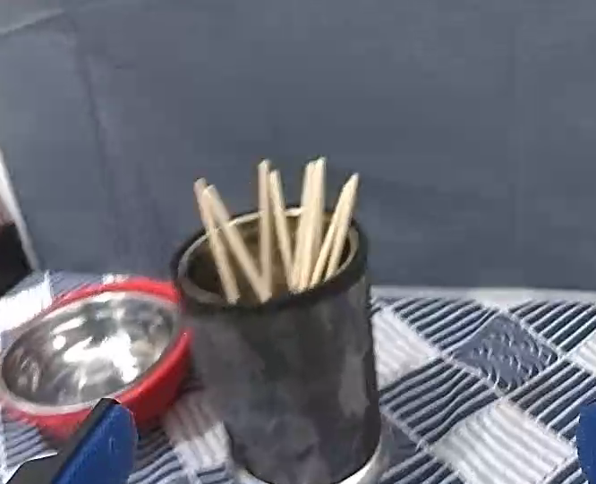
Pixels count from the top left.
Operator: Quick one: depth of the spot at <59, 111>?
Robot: Roughly 541 mm.
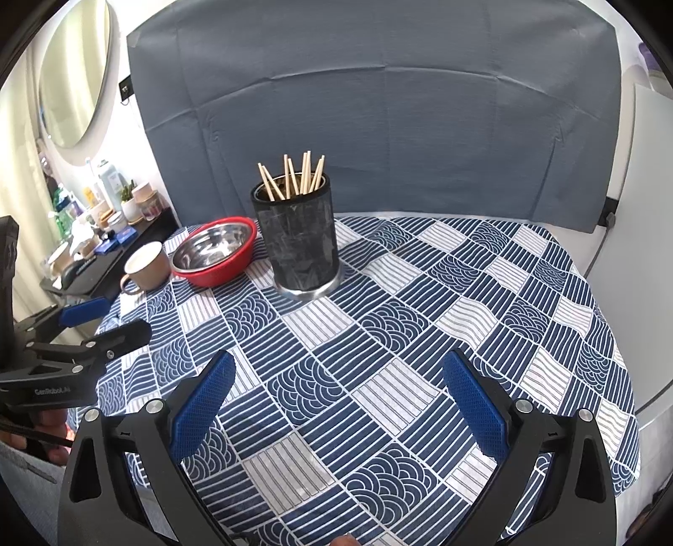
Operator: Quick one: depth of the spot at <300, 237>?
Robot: Roughly 322 mm.
